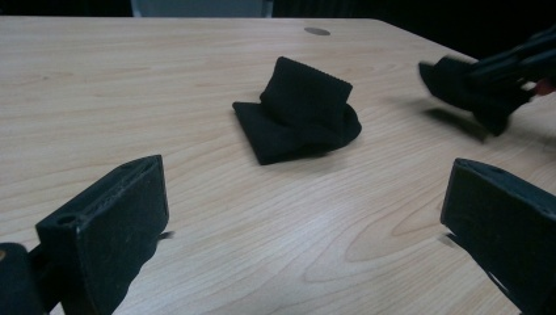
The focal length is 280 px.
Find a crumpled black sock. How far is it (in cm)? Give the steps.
Position in the image: (298, 118)
Edge pixels: (238, 120), (349, 94)
Size in pixels = √((349 - 238)² + (120 - 94)²) = 114 px
Real size ≈ 9.7 cm
Distance = focal length × real size / size in pixels = 280 × 9.7 / 114 = 23.8 cm
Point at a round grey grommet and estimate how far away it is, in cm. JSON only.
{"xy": [317, 32], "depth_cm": 52.9}
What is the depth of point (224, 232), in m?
0.159
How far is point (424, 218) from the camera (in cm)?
18.9
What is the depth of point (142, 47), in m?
0.352
